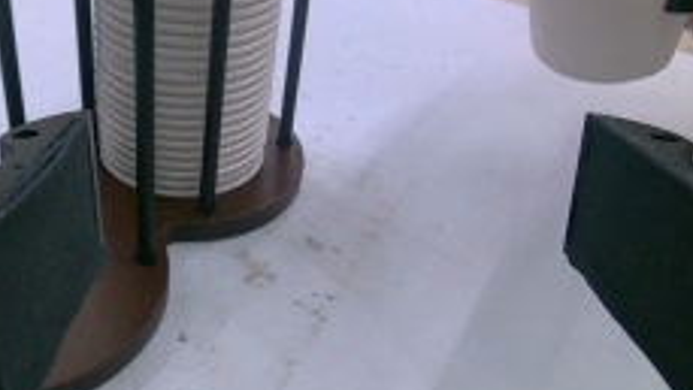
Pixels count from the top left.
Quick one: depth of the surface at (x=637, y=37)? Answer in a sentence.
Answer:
In this image, the depth of the surface at (x=637, y=37) is roughly 245mm.
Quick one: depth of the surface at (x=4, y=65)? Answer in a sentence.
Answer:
In this image, the depth of the surface at (x=4, y=65) is roughly 222mm.
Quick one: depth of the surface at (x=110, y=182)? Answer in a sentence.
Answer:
In this image, the depth of the surface at (x=110, y=182) is roughly 271mm.
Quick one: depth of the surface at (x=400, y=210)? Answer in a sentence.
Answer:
In this image, the depth of the surface at (x=400, y=210) is roughly 312mm.
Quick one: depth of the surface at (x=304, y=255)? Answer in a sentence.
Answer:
In this image, the depth of the surface at (x=304, y=255) is roughly 275mm.
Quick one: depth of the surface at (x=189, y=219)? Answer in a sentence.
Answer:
In this image, the depth of the surface at (x=189, y=219) is roughly 262mm.
